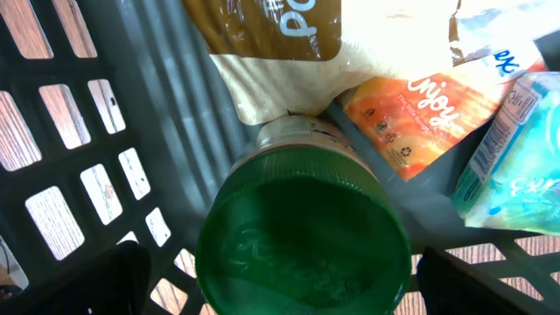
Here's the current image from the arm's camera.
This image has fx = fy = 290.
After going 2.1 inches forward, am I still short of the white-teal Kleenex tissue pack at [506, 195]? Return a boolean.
False
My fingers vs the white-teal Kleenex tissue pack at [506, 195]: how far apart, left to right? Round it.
I'd say 0.10 metres right.
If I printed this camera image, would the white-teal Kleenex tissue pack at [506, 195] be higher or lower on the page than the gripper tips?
The white-teal Kleenex tissue pack at [506, 195] is higher in the camera image.
